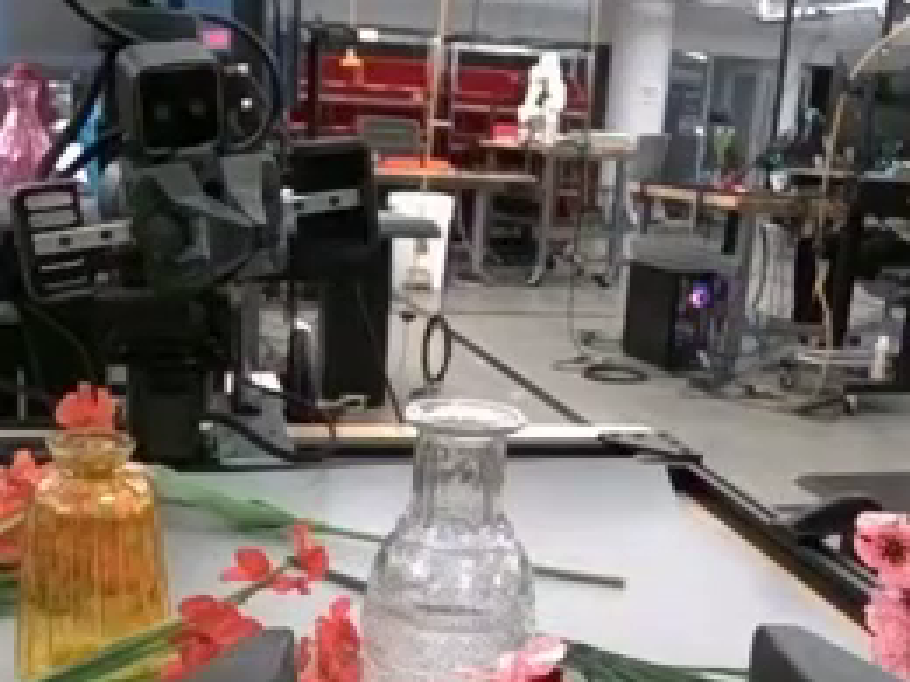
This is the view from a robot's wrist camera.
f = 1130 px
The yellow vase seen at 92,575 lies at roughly 46.2 cm from the camera.
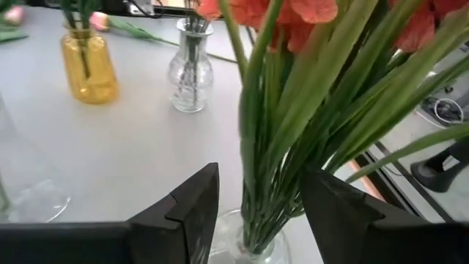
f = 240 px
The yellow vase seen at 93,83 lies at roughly 33.9 cm from the camera.
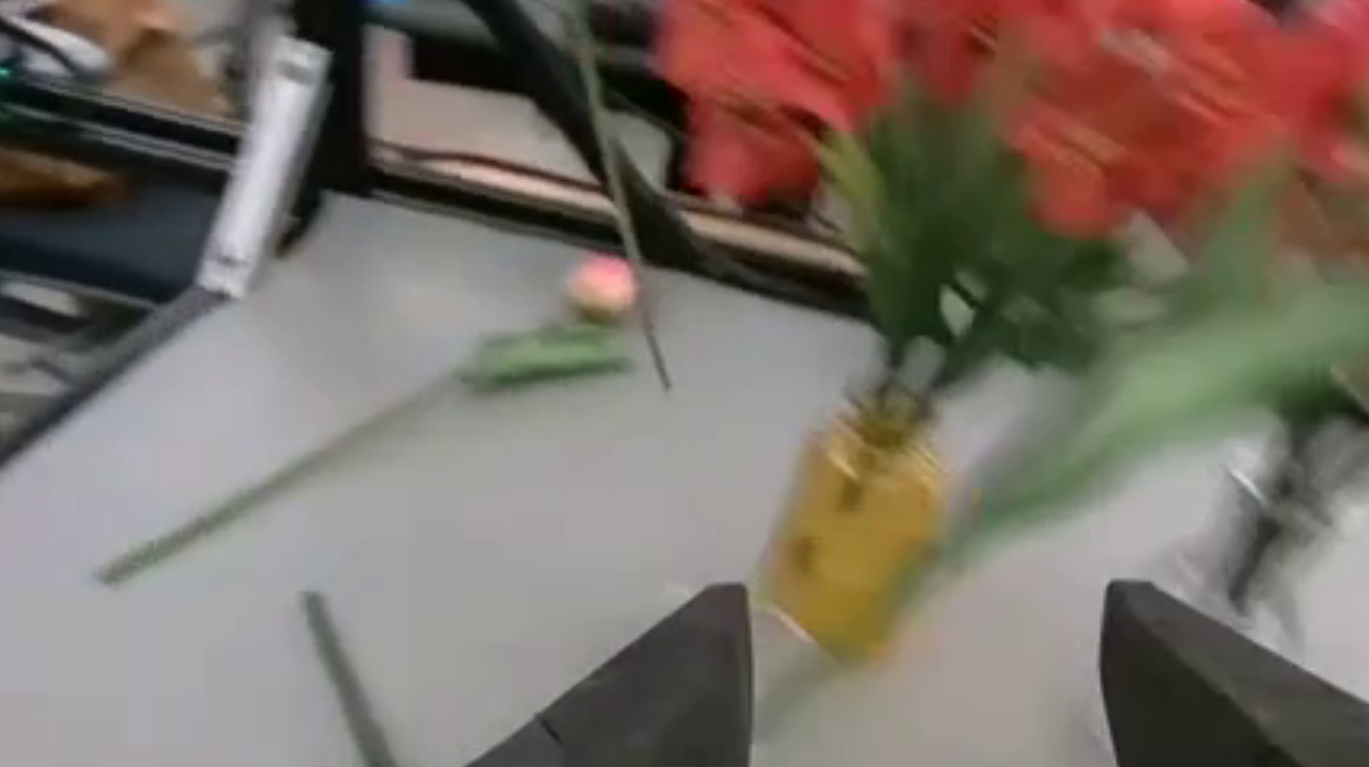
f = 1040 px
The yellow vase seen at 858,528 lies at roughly 40.3 cm from the camera.
